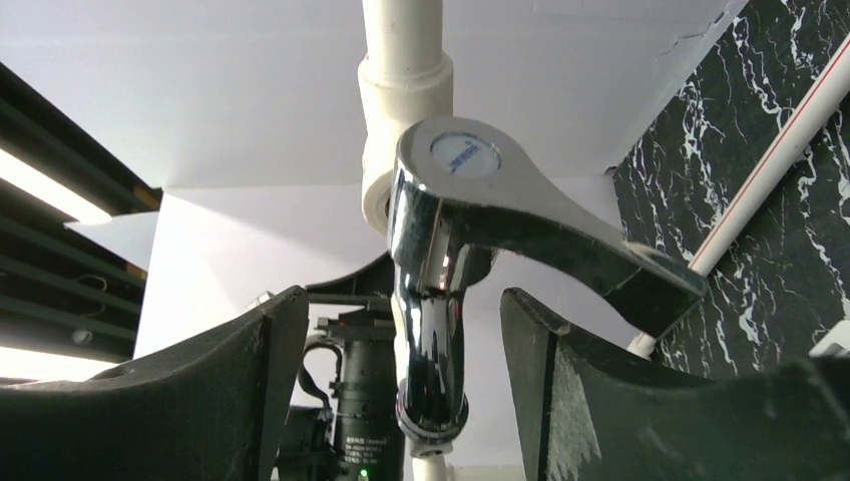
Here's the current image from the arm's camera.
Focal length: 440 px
The distance separating the white pipe seen at (816, 109) from the fingertips is 17.6 inches.
Centering the tool tip on the faucet calls for a sideways translation of 0.7 inches right.
